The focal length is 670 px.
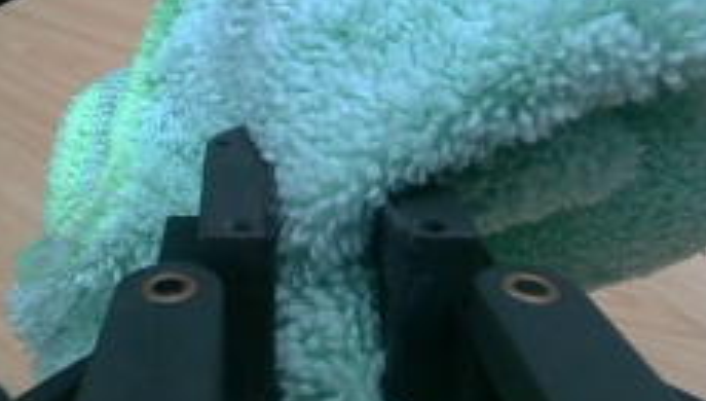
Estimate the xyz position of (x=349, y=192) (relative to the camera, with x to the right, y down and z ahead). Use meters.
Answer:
(-0.001, -0.001, 0.081)

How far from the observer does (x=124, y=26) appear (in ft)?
1.674

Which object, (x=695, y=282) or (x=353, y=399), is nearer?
(x=353, y=399)

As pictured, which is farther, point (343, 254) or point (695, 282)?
point (695, 282)

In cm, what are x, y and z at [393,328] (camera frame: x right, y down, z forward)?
(0.4, 1.4, 7.9)

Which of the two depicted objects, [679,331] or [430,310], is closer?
[430,310]

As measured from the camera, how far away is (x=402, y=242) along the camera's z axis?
0.248ft

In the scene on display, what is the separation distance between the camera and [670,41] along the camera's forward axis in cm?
8.4

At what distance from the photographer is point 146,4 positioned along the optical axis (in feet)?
1.776

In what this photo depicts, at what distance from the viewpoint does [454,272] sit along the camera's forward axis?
75 mm

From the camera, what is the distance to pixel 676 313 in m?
0.289

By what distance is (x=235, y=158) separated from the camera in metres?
0.086

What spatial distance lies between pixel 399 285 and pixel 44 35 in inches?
20.73

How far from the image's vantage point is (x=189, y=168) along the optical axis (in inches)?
3.71

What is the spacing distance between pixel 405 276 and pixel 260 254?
0.016 metres

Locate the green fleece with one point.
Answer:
[463,81]

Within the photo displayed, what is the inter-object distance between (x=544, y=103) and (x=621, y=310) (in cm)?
23.0
